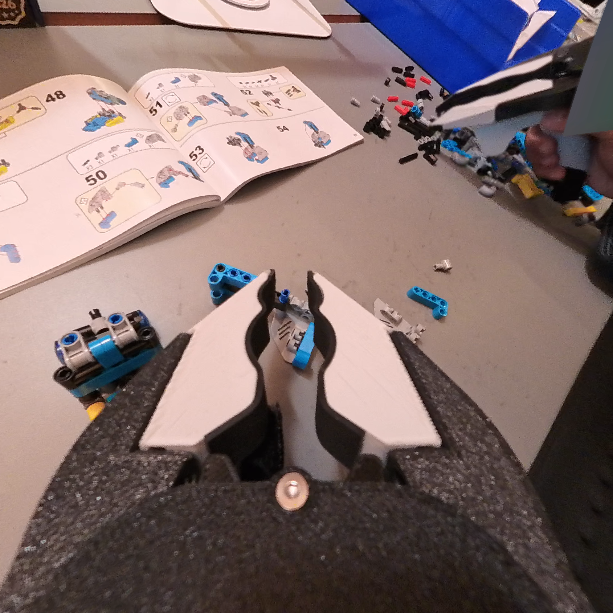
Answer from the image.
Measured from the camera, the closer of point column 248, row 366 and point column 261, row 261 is point column 248, row 366.
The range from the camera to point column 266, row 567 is 4.3 cm.
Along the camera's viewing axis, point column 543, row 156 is 30.7 cm out.
